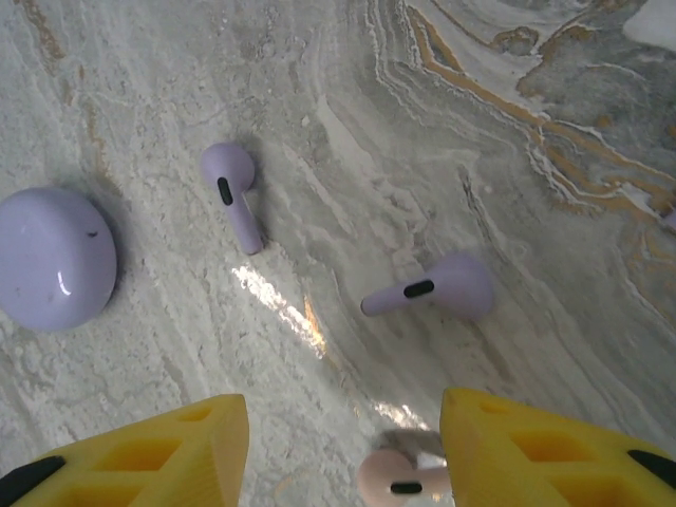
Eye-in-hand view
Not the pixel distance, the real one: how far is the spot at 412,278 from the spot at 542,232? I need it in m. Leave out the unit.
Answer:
0.03
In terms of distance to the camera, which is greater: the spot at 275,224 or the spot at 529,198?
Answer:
spot at 275,224
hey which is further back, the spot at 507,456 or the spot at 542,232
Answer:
spot at 542,232
